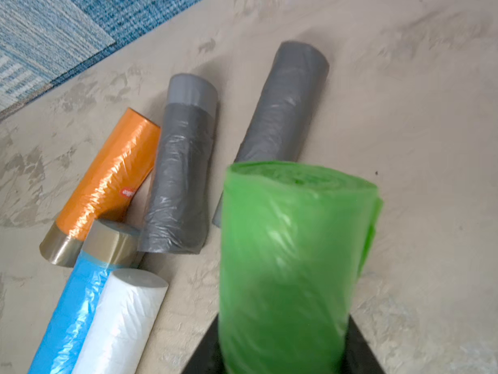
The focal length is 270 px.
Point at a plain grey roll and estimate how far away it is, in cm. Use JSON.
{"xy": [284, 106], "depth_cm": 21.2}
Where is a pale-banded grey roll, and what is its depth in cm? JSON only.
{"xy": [178, 169], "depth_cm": 23.0}
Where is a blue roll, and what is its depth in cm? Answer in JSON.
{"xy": [65, 334], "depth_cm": 22.5}
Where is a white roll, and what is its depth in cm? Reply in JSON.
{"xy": [111, 346], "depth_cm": 21.1}
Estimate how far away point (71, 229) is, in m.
0.253
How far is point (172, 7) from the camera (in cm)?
36.3
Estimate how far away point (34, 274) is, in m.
0.313
